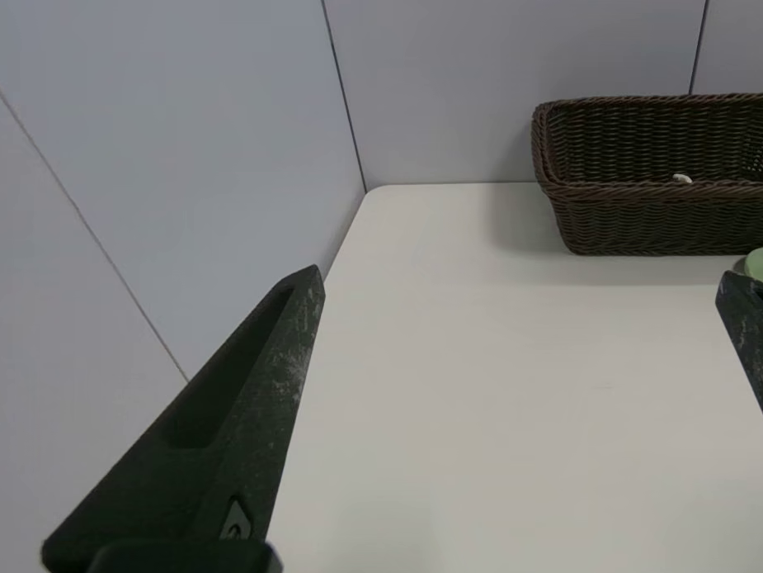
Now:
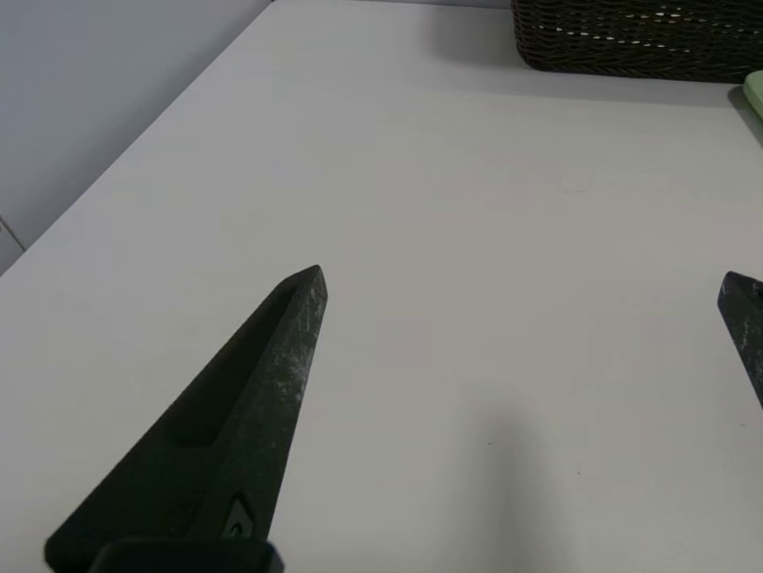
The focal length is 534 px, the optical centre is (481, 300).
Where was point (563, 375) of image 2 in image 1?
[591, 552]
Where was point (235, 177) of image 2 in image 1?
[364, 383]
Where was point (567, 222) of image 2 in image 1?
[597, 415]
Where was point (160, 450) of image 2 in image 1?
on the gripper
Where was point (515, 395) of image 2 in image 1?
[559, 568]
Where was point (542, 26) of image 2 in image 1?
[578, 224]
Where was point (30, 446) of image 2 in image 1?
out of view
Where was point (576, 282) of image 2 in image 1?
[603, 472]
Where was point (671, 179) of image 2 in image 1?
[678, 367]
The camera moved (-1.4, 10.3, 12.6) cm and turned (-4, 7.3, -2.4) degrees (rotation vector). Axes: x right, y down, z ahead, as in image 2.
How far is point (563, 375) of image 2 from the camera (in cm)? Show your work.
Same point in image 1: (591, 552)
Lens distortion: small
Without the rotation = (591, 552) rotated by (4, -7.3, 2.4) degrees = (510, 507)
Disparity in y = 507 - 375 = 132 px
Pixels from centre = 507 - 300 = 207 px
Depth = (focal length * move down - pixels from centre * move ahead) / disparity = (534 * 10.3 - 207 * 12.6) / 132 = (5500.2 - 2608.2) / 132 = 2892 / 132 = 21.9 cm
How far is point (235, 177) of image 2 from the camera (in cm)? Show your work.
Same point in image 1: (364, 383)
Lens distortion: small
Without the rotation = (364, 383) rotated by (4, -7.3, 2.4) degrees = (289, 341)
Disparity in y = 341 - 177 = 164 px
Pixels from centre = 341 - 300 = 41 px
Depth = (focal length * move down - pixels from centre * move ahead) / disparity = (534 * 10.3 - 41 * 12.6) / 164 = (5500.2 - 516.6) / 164 = 4983.6 / 164 = 30.4 cm
